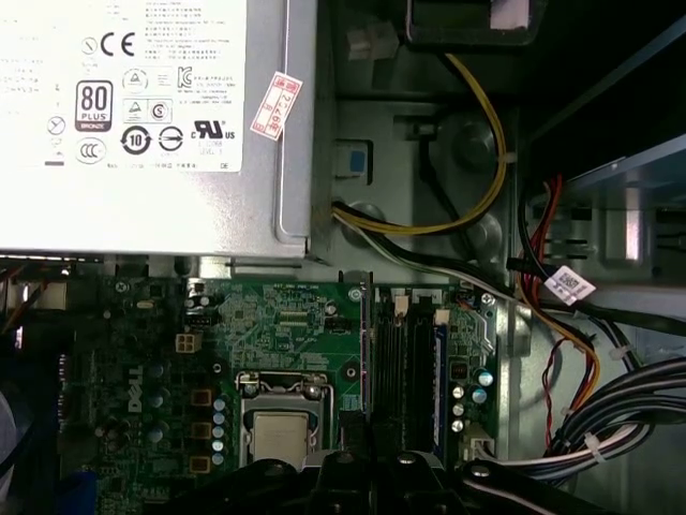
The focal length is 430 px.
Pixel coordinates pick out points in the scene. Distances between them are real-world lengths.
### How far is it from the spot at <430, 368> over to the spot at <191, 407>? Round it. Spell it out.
thirteen centimetres

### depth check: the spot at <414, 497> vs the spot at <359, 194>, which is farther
the spot at <359, 194>

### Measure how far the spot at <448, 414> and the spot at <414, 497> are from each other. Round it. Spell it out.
fifteen centimetres

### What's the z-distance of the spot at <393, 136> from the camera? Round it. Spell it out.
twenty-five centimetres

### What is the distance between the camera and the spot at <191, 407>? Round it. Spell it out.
twenty-three centimetres

